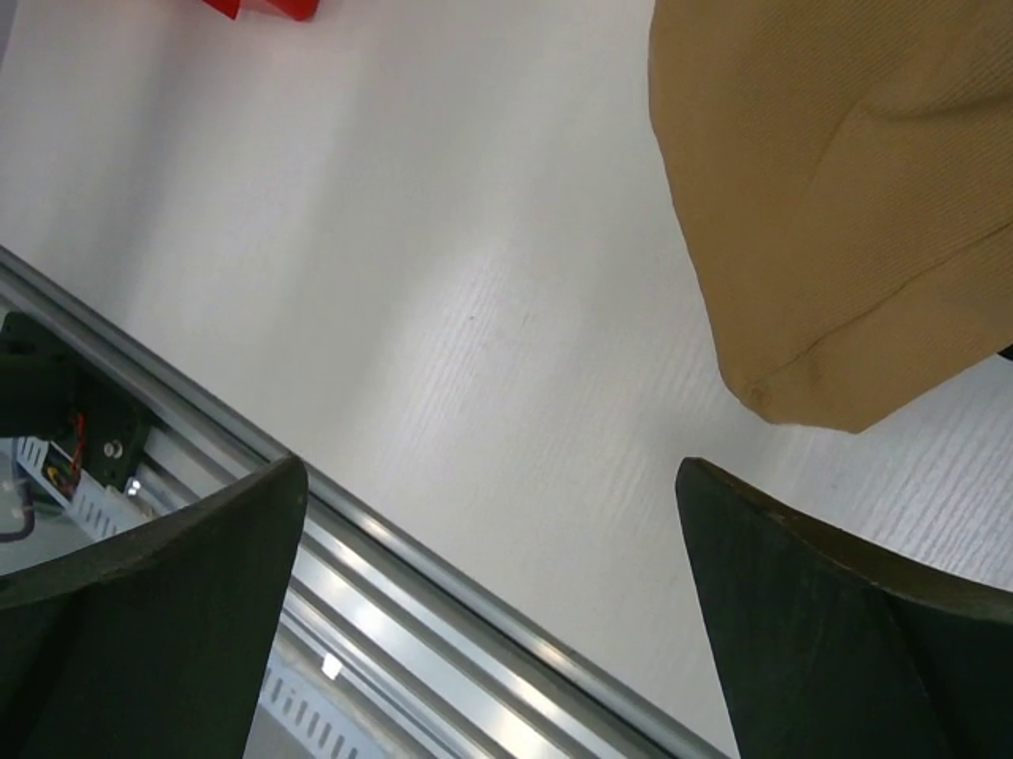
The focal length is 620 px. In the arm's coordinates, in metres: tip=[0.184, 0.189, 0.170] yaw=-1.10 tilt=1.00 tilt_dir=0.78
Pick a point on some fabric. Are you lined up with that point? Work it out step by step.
Fabric: pixel (834, 133)
Spot straight below the gripper: (643, 446)
Gap right in the image: about 0.081 m
Gap up in the image: about 0.111 m
Image right, in the arm's axes = (cos(yaw), sin(yaw)) = (cos(-1.10), sin(-1.10)) = (0.454, -0.891)
Image up, in the arm's axes = (-sin(yaw), cos(yaw)) = (0.891, 0.454)
Move = gap right * image right + gap up * image up = 0.081 * (0.454, -0.891) + 0.111 * (0.891, 0.454) = (0.136, -0.022) m
New position = tip + move = (0.184, 0.189) + (0.136, -0.022) = (0.320, 0.167) m
Length of the move = sqrt(0.136^2 + (-0.022)^2) = 0.138 m
Lined up (within 0.02 m)? 0.138 >= 0.02, so no
